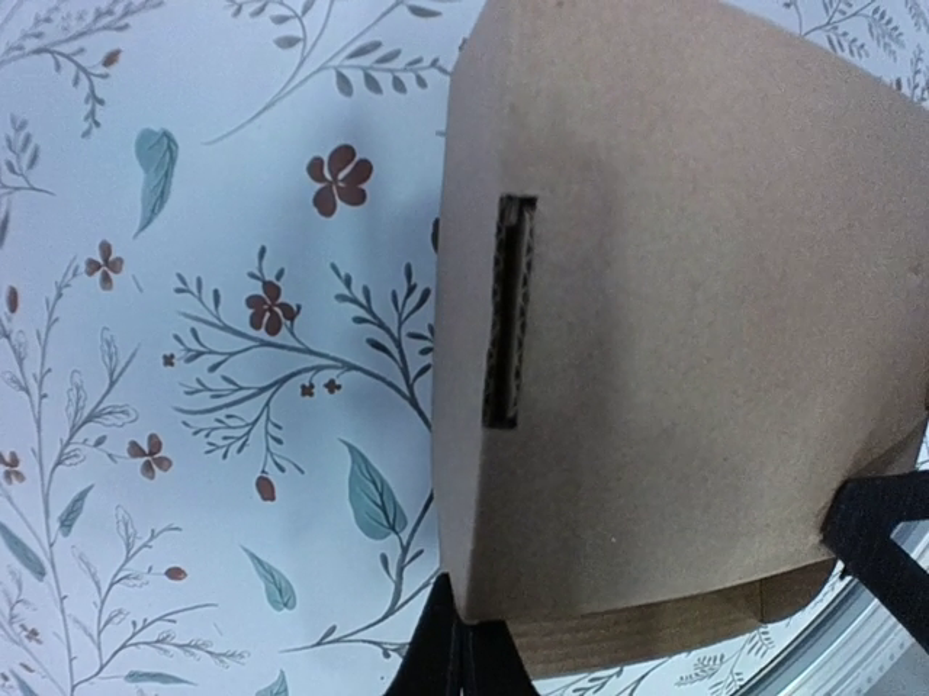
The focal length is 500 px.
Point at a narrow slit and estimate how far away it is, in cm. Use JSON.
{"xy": [517, 209], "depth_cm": 5.9}
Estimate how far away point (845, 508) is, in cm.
7.8
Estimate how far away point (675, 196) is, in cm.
6.0
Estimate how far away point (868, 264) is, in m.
0.069
